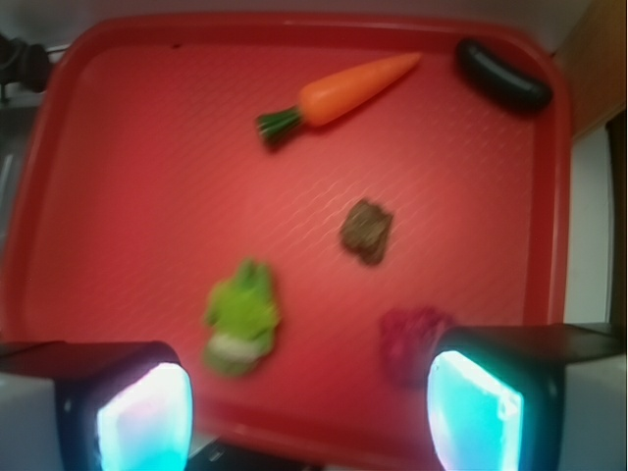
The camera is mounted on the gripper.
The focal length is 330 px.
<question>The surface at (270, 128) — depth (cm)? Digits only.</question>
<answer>22.3</answer>
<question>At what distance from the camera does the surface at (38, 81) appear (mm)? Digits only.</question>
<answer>294</answer>
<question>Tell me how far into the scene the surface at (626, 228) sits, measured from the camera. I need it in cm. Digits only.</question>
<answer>19.8</answer>
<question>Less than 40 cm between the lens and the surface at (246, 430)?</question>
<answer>yep</answer>
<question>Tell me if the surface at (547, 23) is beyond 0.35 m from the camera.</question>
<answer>nope</answer>
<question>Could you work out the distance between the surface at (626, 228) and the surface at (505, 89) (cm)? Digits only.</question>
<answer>12.8</answer>
